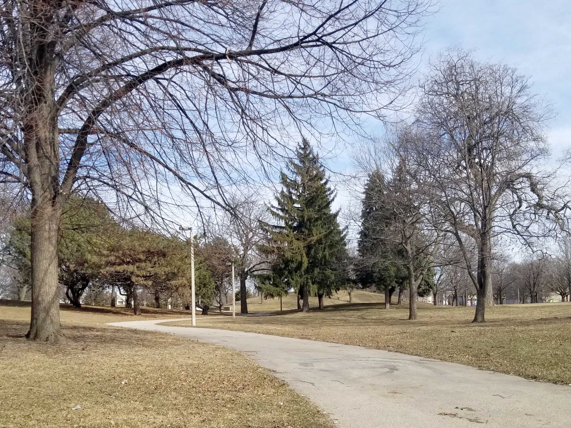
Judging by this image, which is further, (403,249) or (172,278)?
(172,278)

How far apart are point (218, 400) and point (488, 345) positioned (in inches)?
369

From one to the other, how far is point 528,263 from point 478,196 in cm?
2301

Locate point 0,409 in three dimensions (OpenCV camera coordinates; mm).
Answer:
(-3351, 2305, 6172)

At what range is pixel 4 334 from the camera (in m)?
13.7

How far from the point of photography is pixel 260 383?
899 cm

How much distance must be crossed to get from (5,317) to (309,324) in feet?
62.8

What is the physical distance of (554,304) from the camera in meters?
40.6

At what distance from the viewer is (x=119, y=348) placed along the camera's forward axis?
12576 mm

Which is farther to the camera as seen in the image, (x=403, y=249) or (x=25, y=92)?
(x=403, y=249)

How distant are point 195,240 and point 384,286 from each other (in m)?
37.6

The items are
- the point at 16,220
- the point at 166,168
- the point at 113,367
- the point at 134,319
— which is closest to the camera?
the point at 166,168

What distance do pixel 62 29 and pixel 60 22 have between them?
268 mm

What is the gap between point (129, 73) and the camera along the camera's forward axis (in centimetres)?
742

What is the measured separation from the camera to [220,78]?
25.3 feet

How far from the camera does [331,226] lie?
44.5 meters

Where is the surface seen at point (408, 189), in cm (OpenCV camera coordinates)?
(577, -115, 2491)

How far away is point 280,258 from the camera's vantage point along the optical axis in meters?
13.3

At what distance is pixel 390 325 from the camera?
26.3 m

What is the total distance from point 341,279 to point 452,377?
124 ft

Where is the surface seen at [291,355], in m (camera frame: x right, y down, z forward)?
(0.16, 3.63, 13.61)

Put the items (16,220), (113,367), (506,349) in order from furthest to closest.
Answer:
1. (16,220)
2. (506,349)
3. (113,367)

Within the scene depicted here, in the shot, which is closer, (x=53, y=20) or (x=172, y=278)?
(x=53, y=20)
